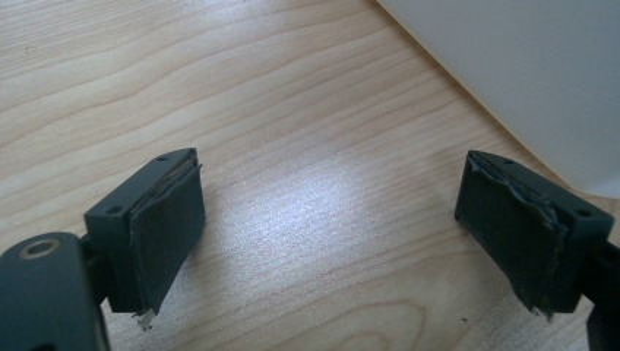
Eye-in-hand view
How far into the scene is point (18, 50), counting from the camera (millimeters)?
133 millimeters.
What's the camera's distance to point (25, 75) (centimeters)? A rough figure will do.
13 centimeters.
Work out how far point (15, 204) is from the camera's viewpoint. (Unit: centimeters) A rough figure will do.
10 centimeters.
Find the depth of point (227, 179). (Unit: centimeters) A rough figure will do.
11 centimeters.
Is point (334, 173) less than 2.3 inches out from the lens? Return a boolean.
False
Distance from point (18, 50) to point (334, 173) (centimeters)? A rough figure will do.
14 centimeters.
